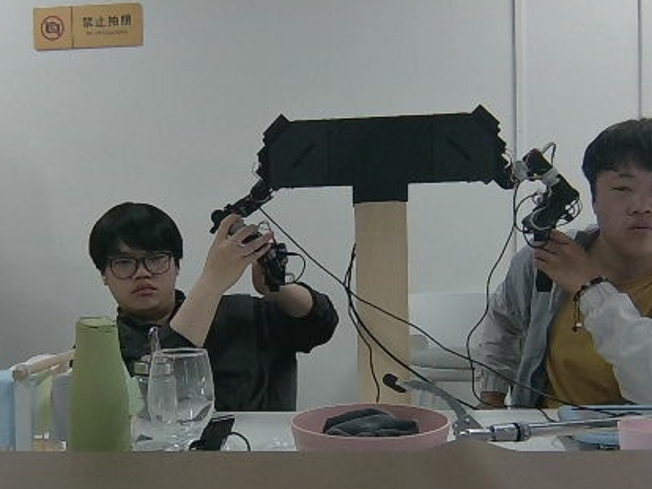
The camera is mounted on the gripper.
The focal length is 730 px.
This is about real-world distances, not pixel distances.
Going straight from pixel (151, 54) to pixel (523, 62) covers 4 feet.
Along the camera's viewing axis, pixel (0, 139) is 9 feet out.
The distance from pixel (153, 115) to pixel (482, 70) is 4 feet.
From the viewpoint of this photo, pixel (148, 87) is 9 feet away.
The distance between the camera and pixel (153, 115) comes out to 9 feet.
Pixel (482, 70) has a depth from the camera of 9 feet.
